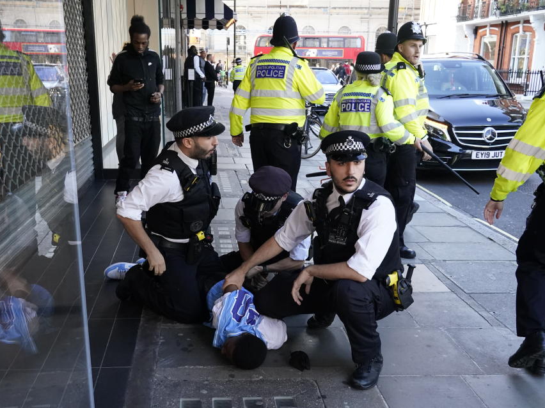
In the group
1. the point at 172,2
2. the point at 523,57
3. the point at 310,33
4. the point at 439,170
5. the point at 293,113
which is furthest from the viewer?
the point at 310,33

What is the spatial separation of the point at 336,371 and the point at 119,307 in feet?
5.23

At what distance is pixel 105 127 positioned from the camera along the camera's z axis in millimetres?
7779

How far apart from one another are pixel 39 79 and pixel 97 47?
5988mm

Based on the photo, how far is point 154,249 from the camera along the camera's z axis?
3.39m

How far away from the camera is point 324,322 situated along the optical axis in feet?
11.9

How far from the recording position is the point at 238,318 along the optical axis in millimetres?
3255

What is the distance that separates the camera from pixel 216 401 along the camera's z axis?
2.82 meters

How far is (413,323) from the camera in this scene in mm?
3802

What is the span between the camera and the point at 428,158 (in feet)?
16.8

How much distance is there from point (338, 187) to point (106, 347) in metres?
1.67

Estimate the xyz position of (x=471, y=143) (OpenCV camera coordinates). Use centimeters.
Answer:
(298, -91, 838)

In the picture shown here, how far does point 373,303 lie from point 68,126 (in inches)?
74.0

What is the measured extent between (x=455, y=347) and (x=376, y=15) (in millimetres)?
59647

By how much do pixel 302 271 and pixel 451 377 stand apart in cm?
102

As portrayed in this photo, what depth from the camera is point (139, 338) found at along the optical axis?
3.44 m

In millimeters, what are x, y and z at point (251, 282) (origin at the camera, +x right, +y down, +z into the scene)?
(-141, 534, 3798)

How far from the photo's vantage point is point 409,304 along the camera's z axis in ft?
10.3

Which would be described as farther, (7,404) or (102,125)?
(102,125)

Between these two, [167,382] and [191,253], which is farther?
[191,253]

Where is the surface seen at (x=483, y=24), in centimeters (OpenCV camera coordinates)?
(1339, -1142, 3560)

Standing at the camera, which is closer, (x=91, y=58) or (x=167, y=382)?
(x=167, y=382)

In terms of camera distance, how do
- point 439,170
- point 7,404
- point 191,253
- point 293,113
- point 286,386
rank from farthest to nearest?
point 439,170 > point 293,113 > point 191,253 > point 286,386 > point 7,404
